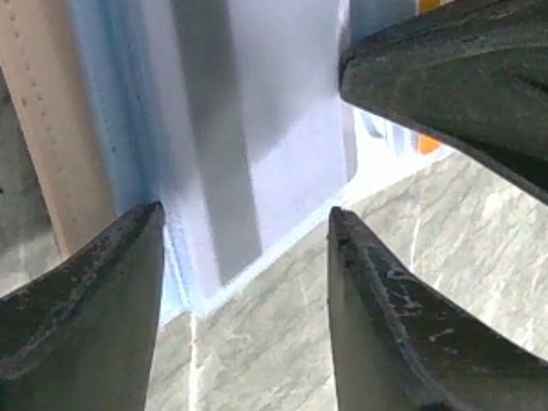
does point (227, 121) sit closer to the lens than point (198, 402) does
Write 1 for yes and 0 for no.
1
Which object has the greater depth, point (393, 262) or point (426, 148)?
point (426, 148)
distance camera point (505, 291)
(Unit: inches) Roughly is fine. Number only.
11
